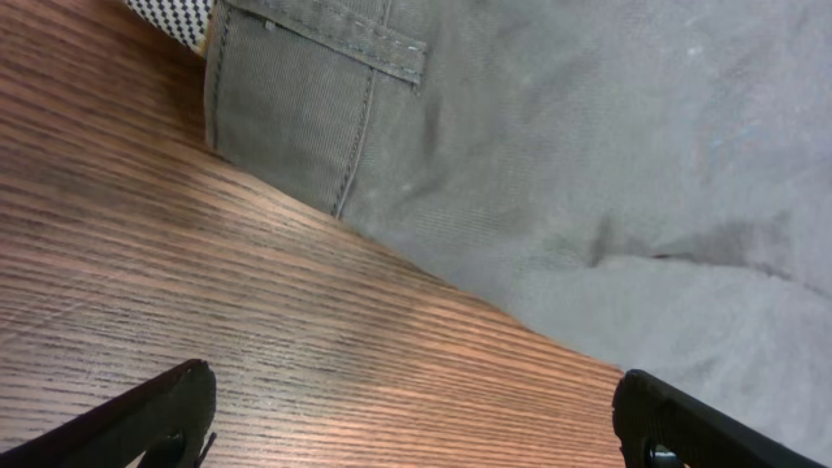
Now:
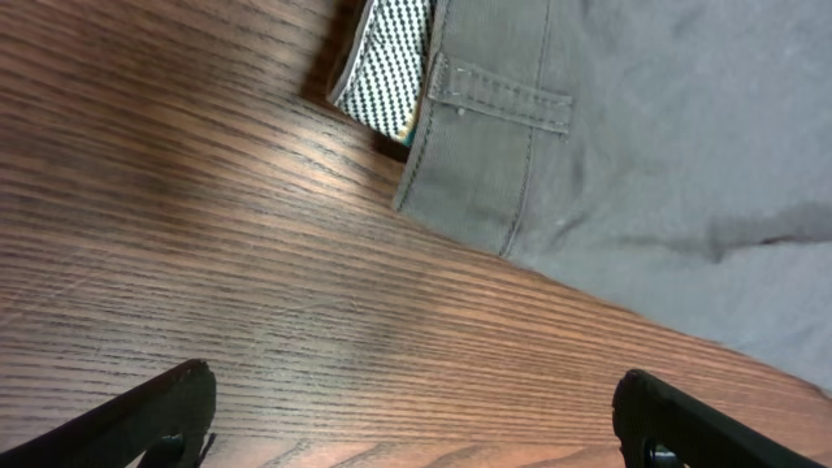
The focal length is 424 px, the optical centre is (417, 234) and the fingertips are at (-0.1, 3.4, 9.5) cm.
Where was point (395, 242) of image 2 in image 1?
[387, 278]
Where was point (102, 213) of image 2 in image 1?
[107, 240]
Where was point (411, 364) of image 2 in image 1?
[395, 396]
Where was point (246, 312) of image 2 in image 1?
[238, 340]
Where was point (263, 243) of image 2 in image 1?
[260, 275]
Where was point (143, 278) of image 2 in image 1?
[140, 304]
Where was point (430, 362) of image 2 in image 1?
[414, 394]
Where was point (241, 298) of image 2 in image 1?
[234, 326]
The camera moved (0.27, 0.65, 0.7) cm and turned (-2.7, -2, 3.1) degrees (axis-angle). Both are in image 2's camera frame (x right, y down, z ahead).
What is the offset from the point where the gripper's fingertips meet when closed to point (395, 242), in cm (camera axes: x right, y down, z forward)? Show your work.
Match in image 1: (387, 278)
Lens distortion: small
Corrected for the turn = (387, 278) rotated by (2.7, 2, -3.1) degrees = (404, 259)
Shift in y = 259 - 242 = 17 px
Pixels from centre = 259 - 234 = 25 px
Depth = (focal length × move down - pixels from centre × move ahead) / shift = (424 × 0.65 - 25 × 0.7) / 17 = (275.6 - 17.5) / 17 = 258.1 / 17 = 15.2 cm
Right of the camera = (x - centre x) × depth / focal length = (395 - 417) × 15.2 / 424 = -0.8 cm
Down from the camera = (y - centre y) × depth / focal length = (242 - 234) × 15.2 / 424 = 0.3 cm
Offset = (right, down, depth) - fingertips = (-0.8, 0.3, 15.2) - (-0.1, 3.4, 9.5) = (-0.7, -3.1, 5.7) cm
If I closed now, would that point be between the fingertips? no
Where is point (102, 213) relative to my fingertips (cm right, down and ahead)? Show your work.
Match in image 1: (107, 240)
Lens distortion: small
Corrected for the turn = (107, 240) rotated by (2.7, 2, -3.1) degrees = (130, 236)
Shift in x = 130 - 102 = 28 px
Pixels from centre = 130 - 417 = -287 px
Depth = (focal length × move right - pixels from centre × move ahead) / shift = (424 × 0.27 - (-287) × 0.7) / 28 = (114.48 - (-200.9)) / 28 = 315.38 / 28 = 11.3 cm
Right of the camera ≈ -8.6 cm
Down from the camera ≈ -0.6 cm
Offset = (right, down, depth) - fingertips = (-8.6, -0.6, 11.3) - (-0.1, 3.4, 9.5) = (-8.5, -4.0, 1.8) cm
If I closed now, would that point be between the fingertips? no
